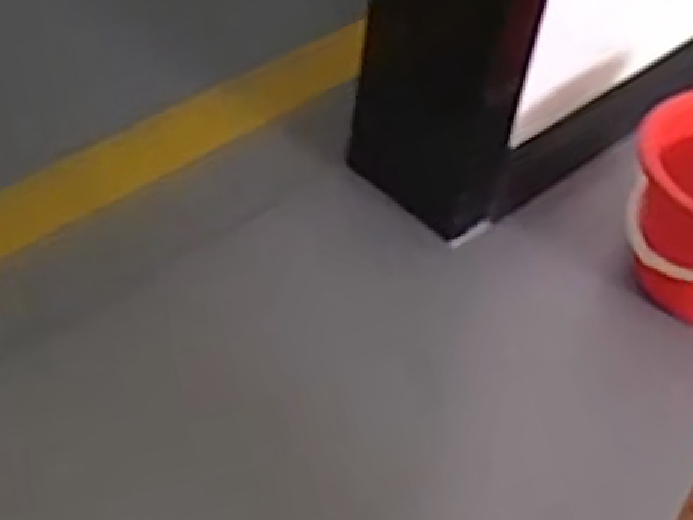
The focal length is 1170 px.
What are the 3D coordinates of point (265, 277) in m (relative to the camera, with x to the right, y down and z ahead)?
(-0.071, 0.015, 1.011)

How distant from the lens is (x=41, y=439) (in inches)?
35.06

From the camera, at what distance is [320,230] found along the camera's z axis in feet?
3.468

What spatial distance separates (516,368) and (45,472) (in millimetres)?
381

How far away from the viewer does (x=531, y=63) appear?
948 mm

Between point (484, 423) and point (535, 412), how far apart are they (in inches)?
1.70

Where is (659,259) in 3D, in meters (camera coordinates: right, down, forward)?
(0.245, 0.001, 0.948)

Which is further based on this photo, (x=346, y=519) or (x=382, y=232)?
(x=382, y=232)

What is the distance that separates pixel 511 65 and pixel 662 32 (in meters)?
0.267

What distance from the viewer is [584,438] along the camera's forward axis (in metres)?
0.947

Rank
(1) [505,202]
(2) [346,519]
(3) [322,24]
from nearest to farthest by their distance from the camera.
(2) [346,519] < (1) [505,202] < (3) [322,24]

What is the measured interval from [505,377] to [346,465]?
0.145 m

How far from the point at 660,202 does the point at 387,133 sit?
231 mm

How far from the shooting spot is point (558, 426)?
0.946m

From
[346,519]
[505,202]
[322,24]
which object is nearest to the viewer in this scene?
[346,519]

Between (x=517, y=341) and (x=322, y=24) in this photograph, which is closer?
(x=517, y=341)

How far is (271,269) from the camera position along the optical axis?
1.016 metres

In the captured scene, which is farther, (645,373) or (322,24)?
(322,24)

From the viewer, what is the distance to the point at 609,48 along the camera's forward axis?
1.082 metres

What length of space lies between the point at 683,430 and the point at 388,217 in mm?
320

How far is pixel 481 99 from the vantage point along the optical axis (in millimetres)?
971

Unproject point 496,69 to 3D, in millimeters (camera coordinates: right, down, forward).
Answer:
(117, -149, 945)

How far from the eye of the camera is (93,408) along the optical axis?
2.996ft
